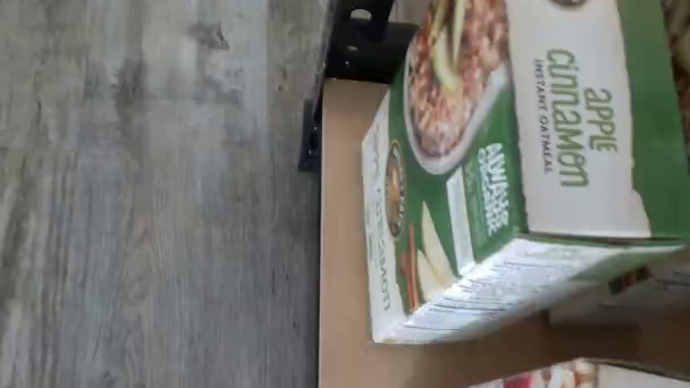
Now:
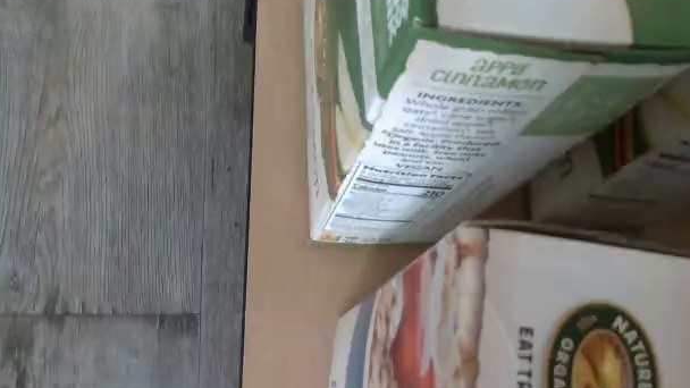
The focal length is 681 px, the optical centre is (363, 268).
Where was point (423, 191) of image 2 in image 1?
[482, 311]
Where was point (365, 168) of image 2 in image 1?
[445, 299]
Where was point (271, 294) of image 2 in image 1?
out of view
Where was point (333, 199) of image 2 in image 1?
[407, 315]
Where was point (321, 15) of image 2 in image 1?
[397, 178]
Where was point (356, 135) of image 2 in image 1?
[445, 279]
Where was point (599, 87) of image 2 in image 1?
[626, 258]
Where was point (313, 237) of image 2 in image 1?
[377, 340]
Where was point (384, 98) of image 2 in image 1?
[478, 263]
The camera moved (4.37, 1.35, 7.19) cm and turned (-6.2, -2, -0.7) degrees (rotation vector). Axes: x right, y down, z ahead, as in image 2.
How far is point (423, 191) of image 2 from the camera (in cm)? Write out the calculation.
In image 1: (482, 311)
Lens distortion: small
Without the rotation = (482, 311) rotated by (6.2, 2, 0.7) degrees = (506, 239)
Shift in x = 506 − 423 = 83 px
Pixels from centre = 506 − 363 = 143 px
Depth = (focal length × move right − pixels from centre × move ahead) / shift = (681 × 4.37 − 143 × 7.19) / 83 = (2975.97 − 1028.17) / 83 = 1947.8 / 83 = 23.5 cm
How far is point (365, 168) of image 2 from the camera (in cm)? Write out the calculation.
In image 1: (445, 299)
Lens distortion: small
Without the rotation = (445, 299) rotated by (6.2, 2, 0.7) degrees = (469, 226)
Shift in x = 469 − 365 = 104 px
Pixels from centre = 469 − 363 = 106 px
Depth = (focal length × move right − pixels from centre × move ahead) / shift = (681 × 4.37 − 106 × 7.19) / 104 = (2975.97 − 762.14) / 104 = 2213.83 / 104 = 21.3 cm
